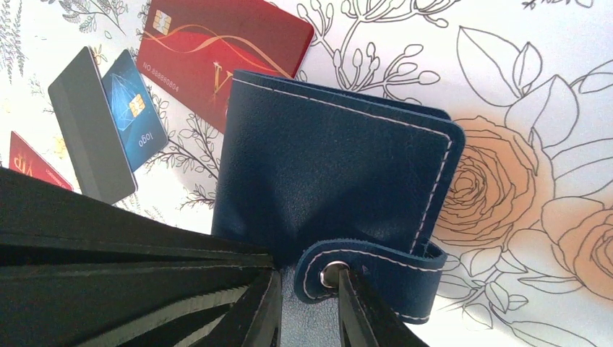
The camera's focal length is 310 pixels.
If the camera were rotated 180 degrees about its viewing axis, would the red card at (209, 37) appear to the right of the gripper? yes
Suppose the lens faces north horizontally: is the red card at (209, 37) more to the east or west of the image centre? west
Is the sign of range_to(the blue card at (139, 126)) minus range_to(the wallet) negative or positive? positive
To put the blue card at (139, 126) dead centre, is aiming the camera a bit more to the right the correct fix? no
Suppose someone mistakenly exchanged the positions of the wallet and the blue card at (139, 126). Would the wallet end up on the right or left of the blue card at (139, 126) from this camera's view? left
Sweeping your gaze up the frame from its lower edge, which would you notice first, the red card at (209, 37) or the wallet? the wallet
